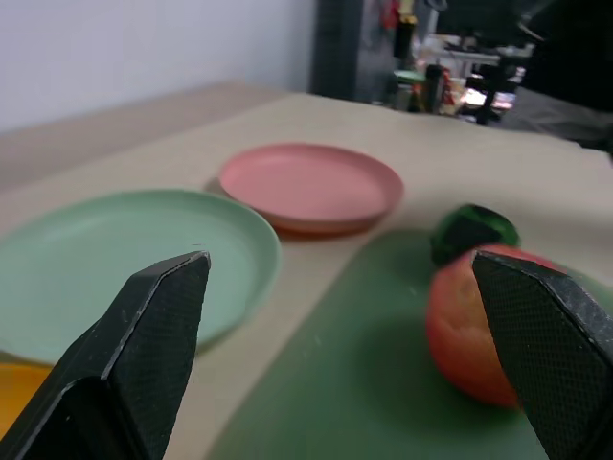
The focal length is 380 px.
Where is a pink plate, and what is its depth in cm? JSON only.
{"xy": [324, 172], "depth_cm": 43.6}
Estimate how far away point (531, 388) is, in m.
0.076
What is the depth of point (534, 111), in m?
0.950
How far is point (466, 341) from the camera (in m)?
0.173
